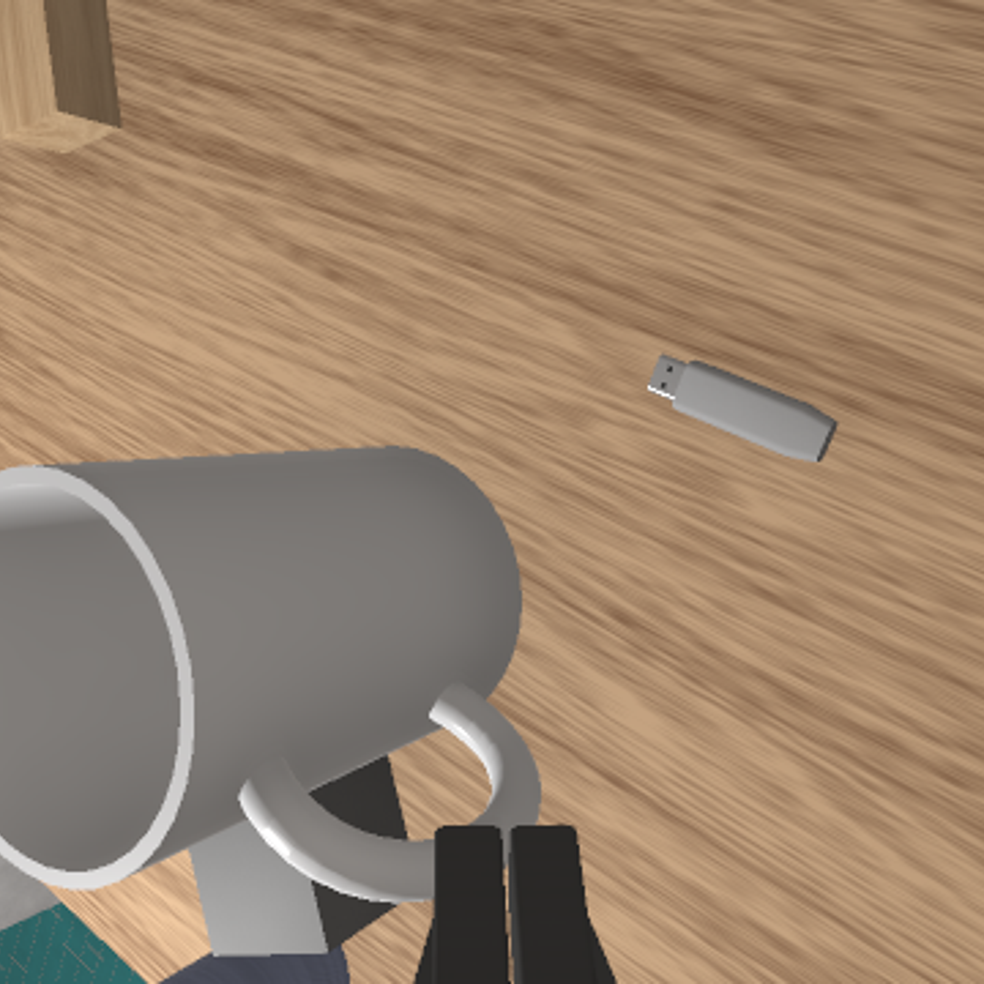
Query: Need to align with the block at (53, 72): what's my horizontal and vertical correction?
Result: left 11.1 cm / up 1.9 cm
Query: Give the lateral move that would center the gripper on the block at (280, 895).
Result: left 4.4 cm
Query: How far should I advance the hand so its fingertips are level with the block at (53, 72)?
Result: 24.9 cm
Query: Tell me if the tool tip is pointed at the spot at pixel (293, 422) with no more than 4.8 cm of miss. Answer yes or no.
Result: no
